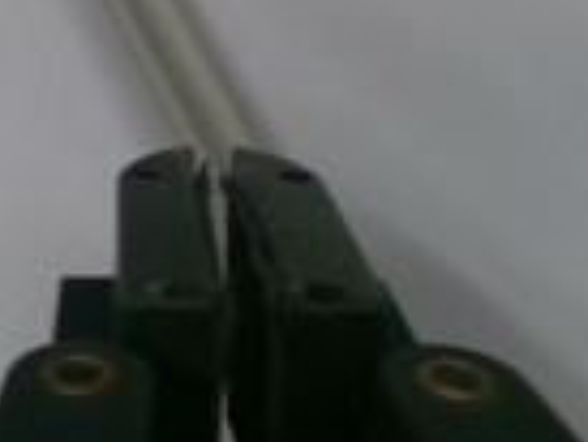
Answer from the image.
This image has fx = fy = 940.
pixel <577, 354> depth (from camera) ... 136 millimetres
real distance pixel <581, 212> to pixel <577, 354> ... 20 millimetres
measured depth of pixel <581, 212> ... 143 millimetres
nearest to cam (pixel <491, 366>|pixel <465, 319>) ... Pixel <491, 366>
